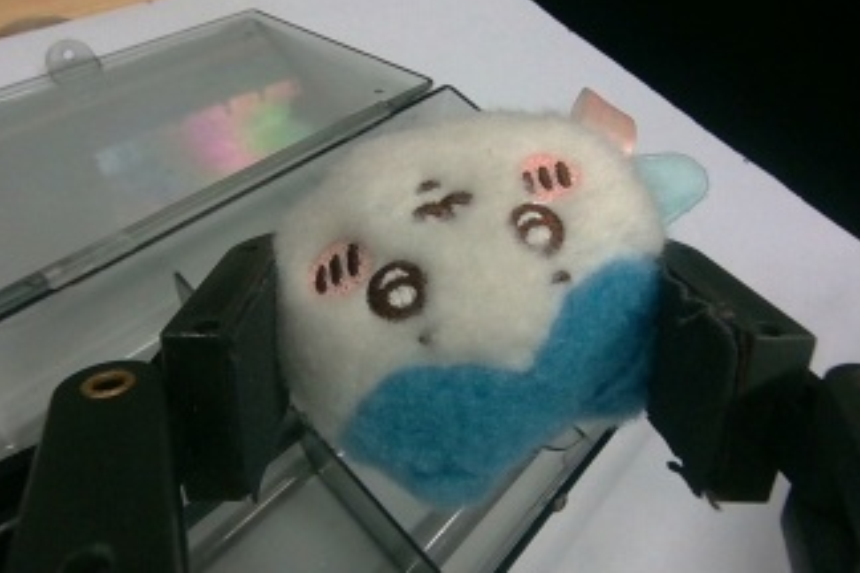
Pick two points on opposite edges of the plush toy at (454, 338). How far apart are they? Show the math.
Physical span ≈ 5.3 cm
Edges: (411, 493), (518, 112)
Apparent span = sqrt((518 - 411)^2 + (493 - 112)^2) = 396 px
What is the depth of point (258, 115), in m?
0.254
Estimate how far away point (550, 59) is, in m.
0.331
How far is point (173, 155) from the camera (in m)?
0.234
